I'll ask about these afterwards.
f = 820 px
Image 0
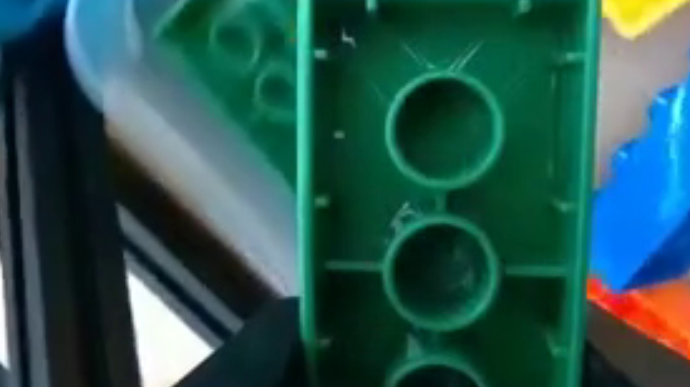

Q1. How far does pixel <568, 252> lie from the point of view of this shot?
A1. Around 87 mm.

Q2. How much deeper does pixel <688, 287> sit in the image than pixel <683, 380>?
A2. Around 145 mm.

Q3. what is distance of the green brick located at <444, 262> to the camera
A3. Around 91 mm.

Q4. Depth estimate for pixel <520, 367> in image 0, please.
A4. Around 91 mm.

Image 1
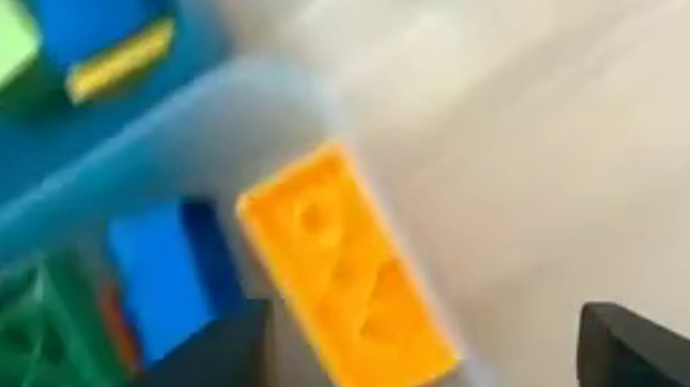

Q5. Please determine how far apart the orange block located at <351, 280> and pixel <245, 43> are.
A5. Around 78 mm.

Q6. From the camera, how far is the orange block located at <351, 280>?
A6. Around 203 mm.

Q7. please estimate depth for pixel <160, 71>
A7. Around 208 mm.

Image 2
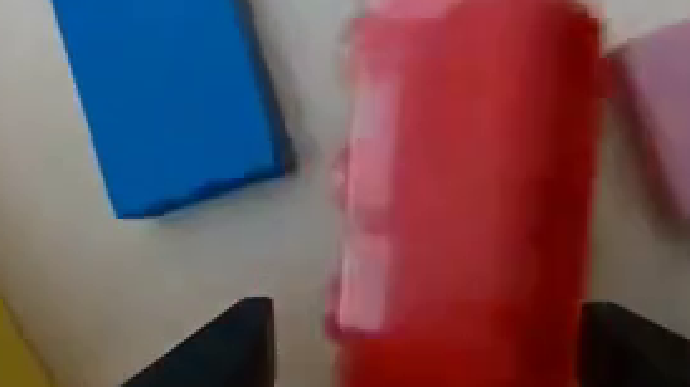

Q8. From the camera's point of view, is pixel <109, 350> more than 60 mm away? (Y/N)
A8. Y.

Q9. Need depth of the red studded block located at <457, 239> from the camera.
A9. Around 91 mm.

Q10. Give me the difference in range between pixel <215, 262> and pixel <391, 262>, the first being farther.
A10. Around 28 mm.

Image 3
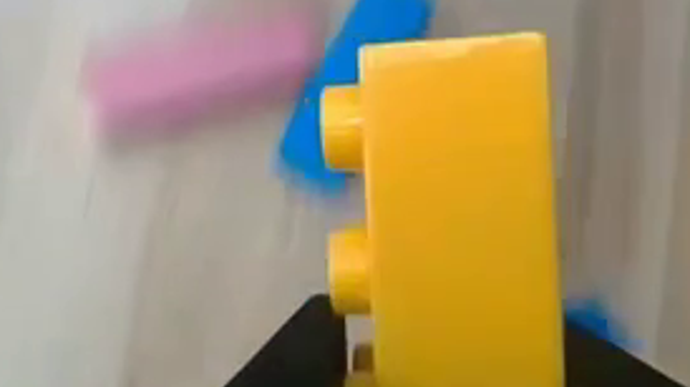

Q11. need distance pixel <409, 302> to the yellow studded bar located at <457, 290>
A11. Around 5 mm.

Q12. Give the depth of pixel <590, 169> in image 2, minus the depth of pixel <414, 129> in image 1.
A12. -131 mm.

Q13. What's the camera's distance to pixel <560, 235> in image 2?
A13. Around 94 mm.

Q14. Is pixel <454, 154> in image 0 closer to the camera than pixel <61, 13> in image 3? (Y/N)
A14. Y.

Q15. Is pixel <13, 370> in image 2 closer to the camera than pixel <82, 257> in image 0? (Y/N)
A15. Y.

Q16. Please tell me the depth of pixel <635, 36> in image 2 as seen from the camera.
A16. Around 115 mm.

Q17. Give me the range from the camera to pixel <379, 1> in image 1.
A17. Around 228 mm.

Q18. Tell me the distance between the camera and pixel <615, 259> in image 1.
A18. Around 223 mm.

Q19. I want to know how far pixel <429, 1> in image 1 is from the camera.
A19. Around 226 mm.

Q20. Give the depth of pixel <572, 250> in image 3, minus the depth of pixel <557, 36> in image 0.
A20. 208 mm.

